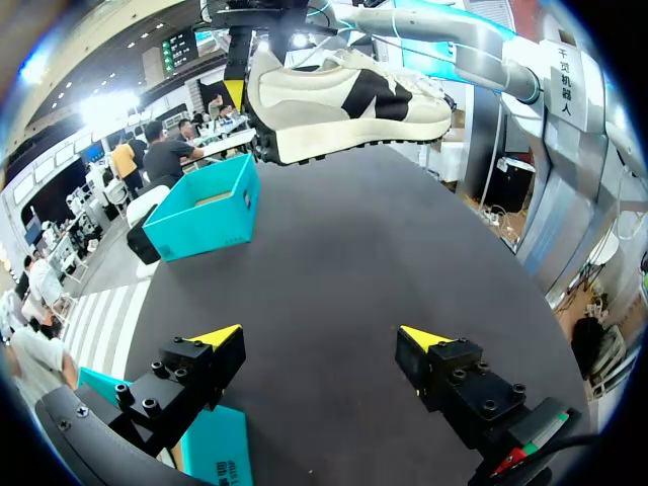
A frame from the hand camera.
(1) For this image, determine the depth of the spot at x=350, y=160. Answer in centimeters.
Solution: roughly 87.8 centimeters
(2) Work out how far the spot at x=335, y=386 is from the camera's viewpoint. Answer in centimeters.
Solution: roughly 26.8 centimeters
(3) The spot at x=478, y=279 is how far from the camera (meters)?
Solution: roughly 0.357 meters
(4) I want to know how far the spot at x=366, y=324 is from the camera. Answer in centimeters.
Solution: roughly 33.9 centimeters
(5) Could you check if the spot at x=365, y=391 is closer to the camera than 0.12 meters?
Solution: no
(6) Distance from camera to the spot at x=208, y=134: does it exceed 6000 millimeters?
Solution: no
